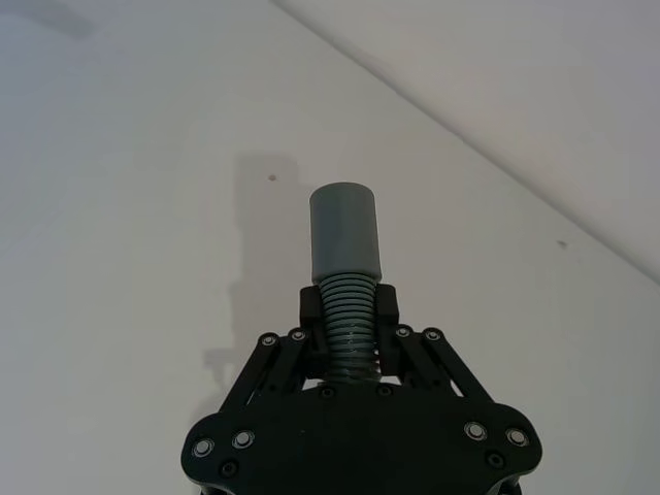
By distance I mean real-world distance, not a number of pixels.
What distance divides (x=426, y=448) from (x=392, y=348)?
2.11 inches

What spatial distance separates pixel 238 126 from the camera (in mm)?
306

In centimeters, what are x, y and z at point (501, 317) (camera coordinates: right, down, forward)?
(11.9, 4.9, 28.3)

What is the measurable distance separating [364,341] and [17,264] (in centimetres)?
20.4

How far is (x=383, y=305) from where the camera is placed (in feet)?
0.534

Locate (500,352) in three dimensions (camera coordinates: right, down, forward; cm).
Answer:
(11.4, 7.1, 27.3)

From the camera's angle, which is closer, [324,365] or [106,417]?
[324,365]

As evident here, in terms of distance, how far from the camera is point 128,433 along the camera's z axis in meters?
0.203

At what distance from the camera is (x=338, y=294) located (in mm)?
164

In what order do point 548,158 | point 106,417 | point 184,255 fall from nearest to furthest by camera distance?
point 106,417
point 184,255
point 548,158

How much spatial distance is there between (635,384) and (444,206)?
0.181 m

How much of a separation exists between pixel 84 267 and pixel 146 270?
3.5 cm

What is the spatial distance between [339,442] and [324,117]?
271 mm

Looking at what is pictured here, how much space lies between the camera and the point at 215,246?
0.256 metres

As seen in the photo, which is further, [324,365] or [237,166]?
[237,166]

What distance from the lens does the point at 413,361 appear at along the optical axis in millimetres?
140

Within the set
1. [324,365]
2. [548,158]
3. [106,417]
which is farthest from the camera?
[548,158]

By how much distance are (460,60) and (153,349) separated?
28.3 centimetres

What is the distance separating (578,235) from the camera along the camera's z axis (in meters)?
0.319

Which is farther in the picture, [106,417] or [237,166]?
[237,166]

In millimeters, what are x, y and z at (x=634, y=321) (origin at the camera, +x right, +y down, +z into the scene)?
(225, 55, 298)

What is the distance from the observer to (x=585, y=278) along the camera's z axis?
30.6 centimetres

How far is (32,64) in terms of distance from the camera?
0.286 m
